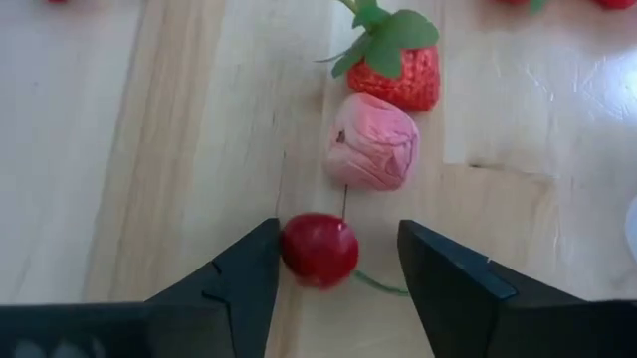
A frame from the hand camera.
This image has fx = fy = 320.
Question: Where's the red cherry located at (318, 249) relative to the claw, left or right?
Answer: left

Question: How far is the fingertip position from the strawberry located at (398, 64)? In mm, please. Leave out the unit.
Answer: 57

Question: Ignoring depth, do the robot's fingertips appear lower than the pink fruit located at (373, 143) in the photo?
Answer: Yes

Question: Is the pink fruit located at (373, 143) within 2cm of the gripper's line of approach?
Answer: No

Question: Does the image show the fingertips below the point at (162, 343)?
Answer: No

